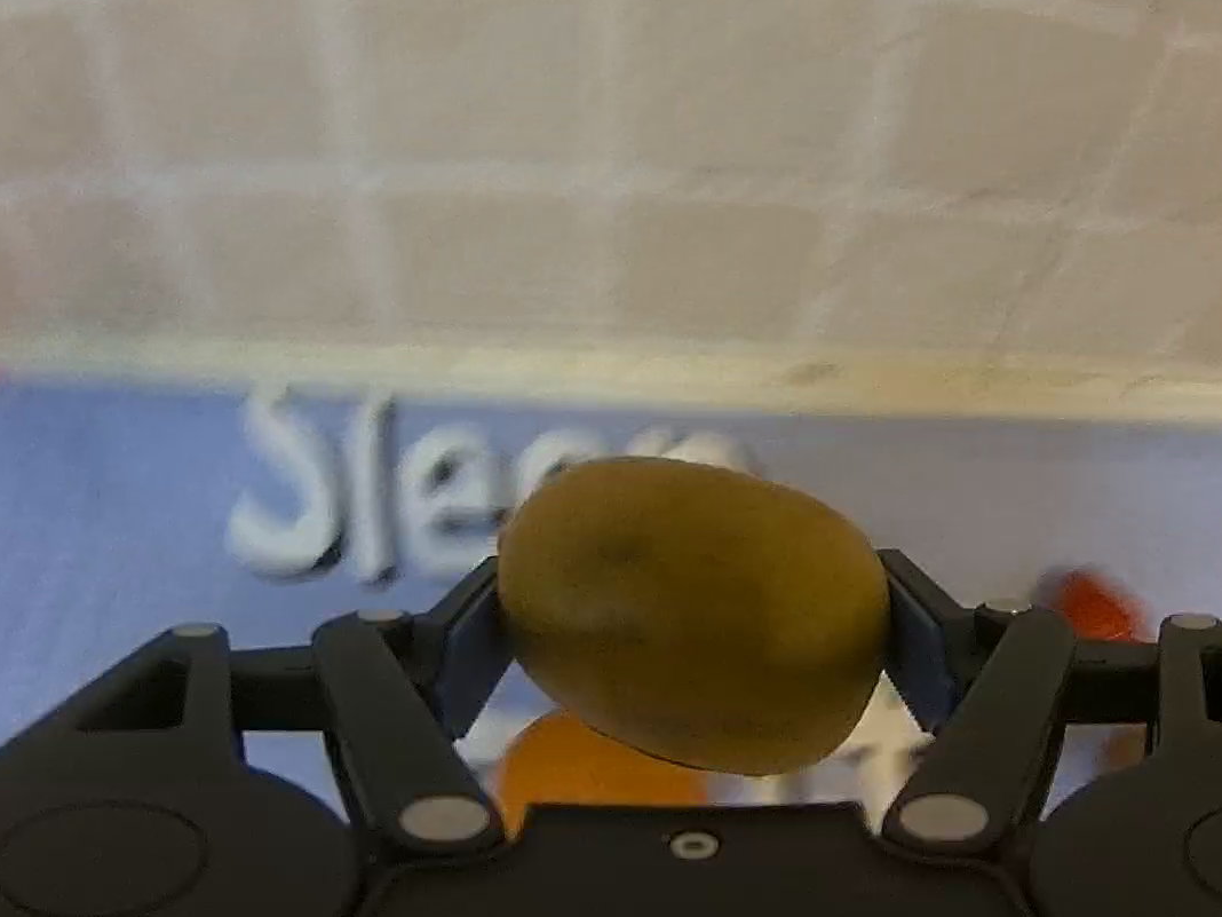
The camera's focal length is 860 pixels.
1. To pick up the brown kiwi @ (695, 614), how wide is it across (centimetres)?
I'd estimate 6.1 cm.
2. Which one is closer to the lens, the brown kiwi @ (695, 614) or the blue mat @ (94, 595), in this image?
The brown kiwi is closest.
